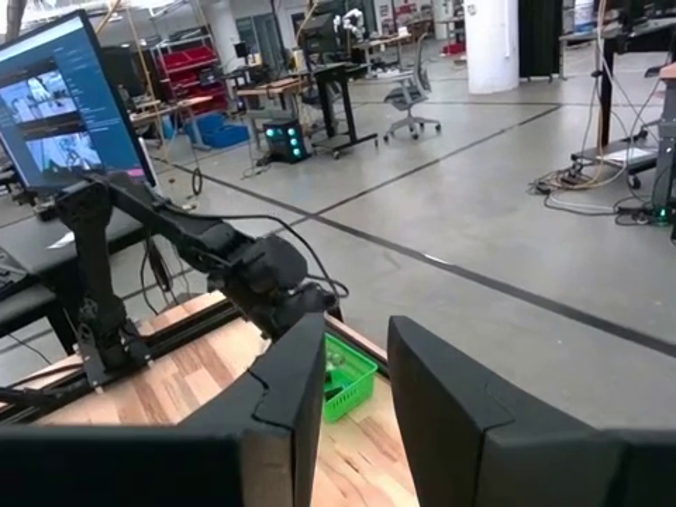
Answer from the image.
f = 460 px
Between the spot at pixel (420, 386) and the spot at pixel (517, 104), what's the distance? Report lengths in centimeters. 617.1 cm
Would the spot at pixel (597, 131) be farther from the viewpoint than the spot at pixel (517, 104)? Answer yes or no. no
i need the depth for the spot at pixel (420, 386)
Report lengths in centimeters. 8.1 cm
